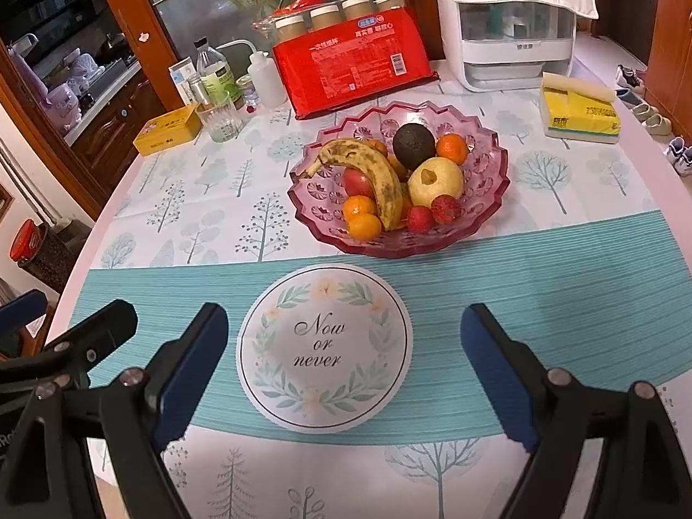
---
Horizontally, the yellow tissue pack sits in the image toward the left.
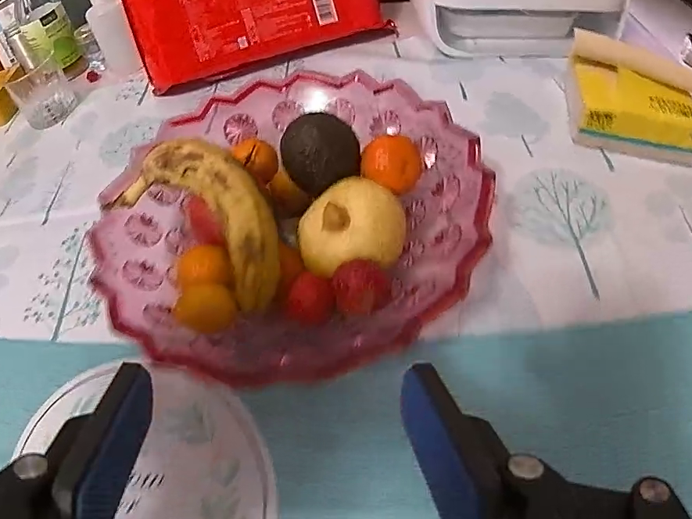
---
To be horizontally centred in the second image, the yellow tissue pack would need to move left.
